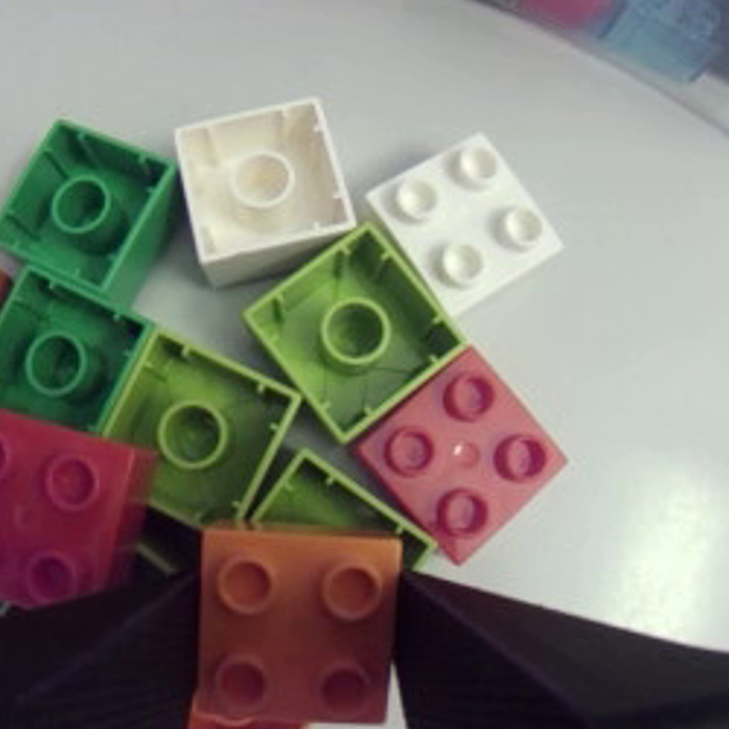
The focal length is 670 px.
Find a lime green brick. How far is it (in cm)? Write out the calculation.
Pixel: (205, 412)
Endpoints: (120, 399), (264, 469)
Size in pixels = √((264 − 120)² + (469 − 399)²) = 160 px
Actual size ≈ 3.1 cm
Depth = focal length × actual size ÷ size in pixels = 670 × 3.1 ÷ 160 = 13.0 cm
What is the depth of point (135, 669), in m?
0.066
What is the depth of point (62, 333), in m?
0.125
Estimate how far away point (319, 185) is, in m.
0.129
